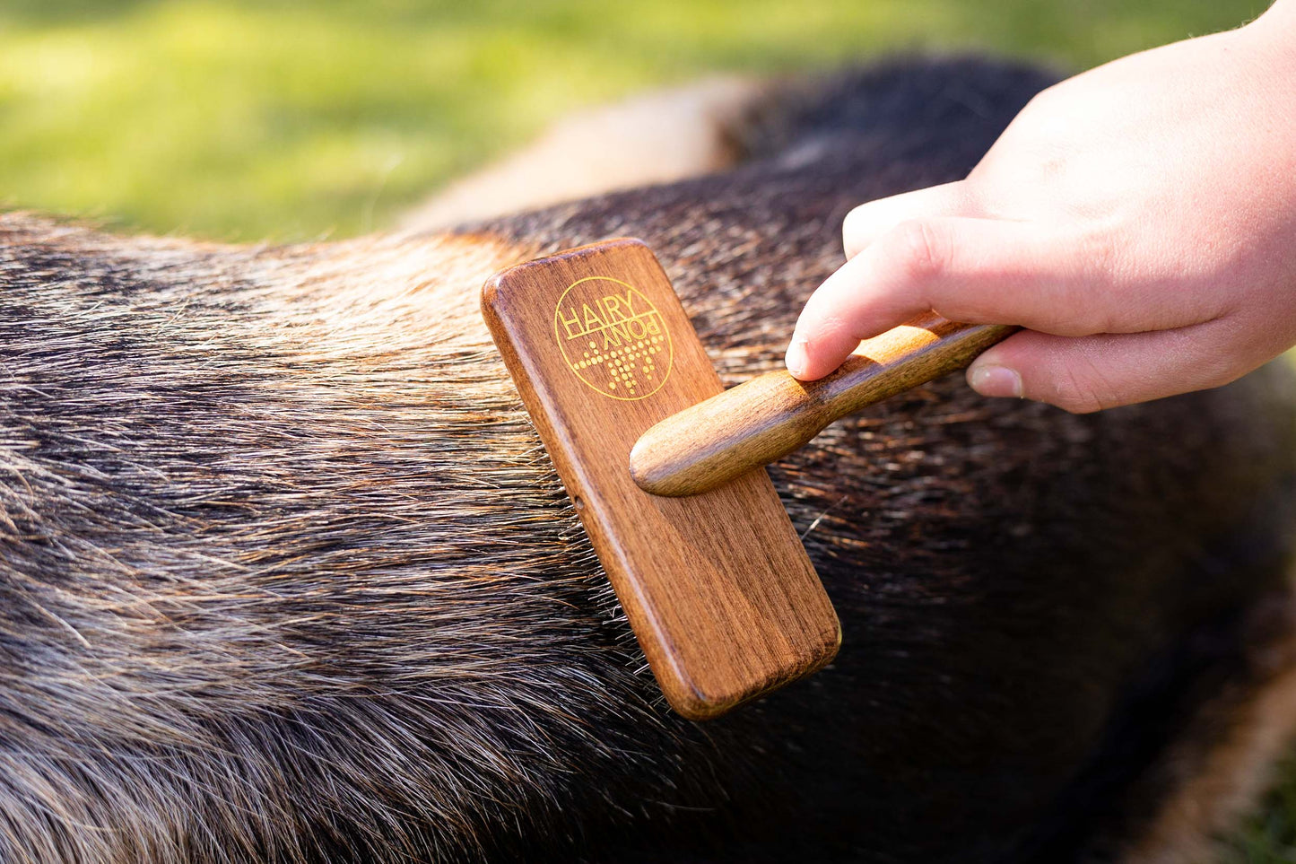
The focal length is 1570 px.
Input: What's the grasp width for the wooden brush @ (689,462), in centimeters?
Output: 10.4
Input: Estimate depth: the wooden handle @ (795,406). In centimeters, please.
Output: 34.0
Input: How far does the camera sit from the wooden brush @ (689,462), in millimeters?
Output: 332
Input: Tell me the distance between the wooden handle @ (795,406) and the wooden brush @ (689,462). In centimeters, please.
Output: 2.7
